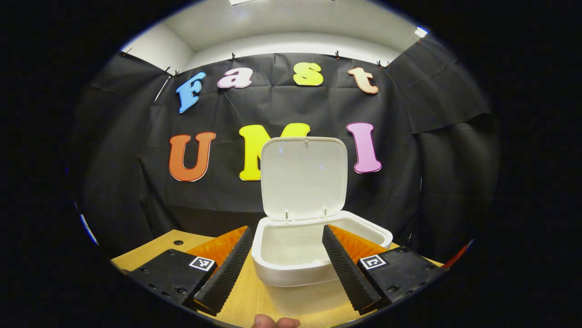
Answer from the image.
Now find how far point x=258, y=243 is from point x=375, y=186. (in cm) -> Looks like 64.9 centimetres.
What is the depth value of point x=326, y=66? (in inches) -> Depth: 27.6 inches.
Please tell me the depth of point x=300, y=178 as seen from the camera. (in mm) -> 279 millimetres or so.
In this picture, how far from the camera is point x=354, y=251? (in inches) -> The camera is 3.4 inches from point x=354, y=251.
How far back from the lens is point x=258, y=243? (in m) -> I'd say 0.188 metres.
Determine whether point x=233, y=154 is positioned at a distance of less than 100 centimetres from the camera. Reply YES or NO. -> YES.
